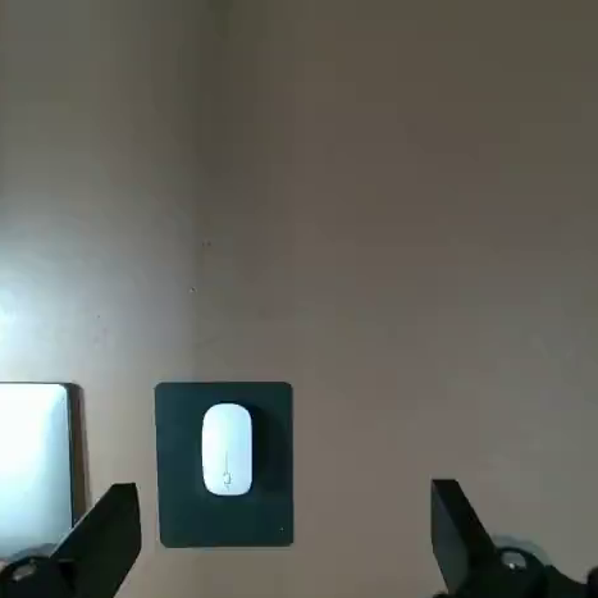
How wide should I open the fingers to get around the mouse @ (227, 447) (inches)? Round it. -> 2 in
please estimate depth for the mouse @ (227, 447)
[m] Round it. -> 0.56 m
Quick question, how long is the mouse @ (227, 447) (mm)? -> 107 mm
